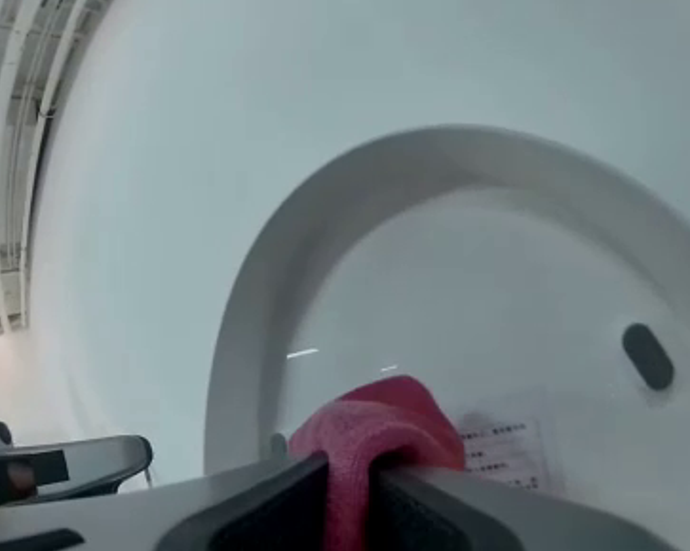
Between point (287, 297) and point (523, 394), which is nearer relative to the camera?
point (523, 394)

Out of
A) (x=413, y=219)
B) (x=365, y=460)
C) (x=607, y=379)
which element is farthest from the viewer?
(x=413, y=219)

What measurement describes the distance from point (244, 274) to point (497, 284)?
17.6cm

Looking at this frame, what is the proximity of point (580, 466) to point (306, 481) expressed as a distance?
16.4 centimetres

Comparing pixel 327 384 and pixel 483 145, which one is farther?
pixel 327 384

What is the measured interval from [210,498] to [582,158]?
7.64 inches

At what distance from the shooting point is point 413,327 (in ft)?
0.602

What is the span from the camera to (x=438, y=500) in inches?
2.35

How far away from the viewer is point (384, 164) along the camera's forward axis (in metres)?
0.184

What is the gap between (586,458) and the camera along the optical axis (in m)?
0.115

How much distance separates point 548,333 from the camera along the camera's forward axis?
0.465ft

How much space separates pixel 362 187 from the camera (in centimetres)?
19.9

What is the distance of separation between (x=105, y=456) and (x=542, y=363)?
26.5cm

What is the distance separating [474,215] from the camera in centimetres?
17.4

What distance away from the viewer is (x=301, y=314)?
22.8cm

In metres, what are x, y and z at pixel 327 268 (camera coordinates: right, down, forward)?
(-0.013, -0.005, 0.222)

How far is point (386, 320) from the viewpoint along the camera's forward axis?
193 millimetres

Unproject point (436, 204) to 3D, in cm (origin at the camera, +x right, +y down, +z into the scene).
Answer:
(6.1, -4.9, 18.8)

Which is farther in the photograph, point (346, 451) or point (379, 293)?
point (379, 293)

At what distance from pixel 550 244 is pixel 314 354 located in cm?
18.0

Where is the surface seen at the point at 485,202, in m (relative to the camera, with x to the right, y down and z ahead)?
(0.088, -0.048, 0.171)

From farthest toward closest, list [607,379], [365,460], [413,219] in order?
[413,219], [607,379], [365,460]

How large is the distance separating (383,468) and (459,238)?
0.143m
